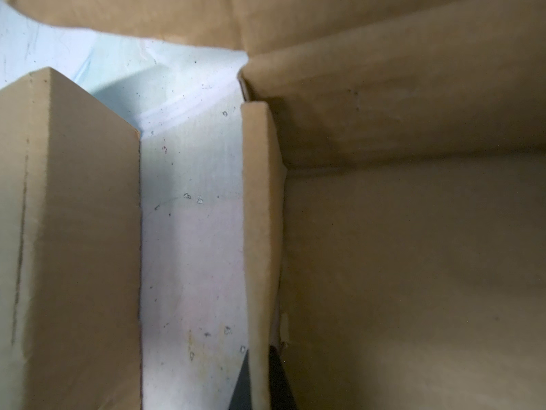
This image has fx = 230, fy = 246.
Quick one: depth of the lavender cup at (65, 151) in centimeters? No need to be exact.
I don't see a lavender cup.
closer one? pixel (326, 197) / pixel (173, 191)
That's pixel (326, 197).
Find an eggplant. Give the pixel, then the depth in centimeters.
The camera can't see the eggplant from here.
Distance of the brown carton at (40, 231) from the lens in centimeters? No need to be exact.
Roughly 8 cm.
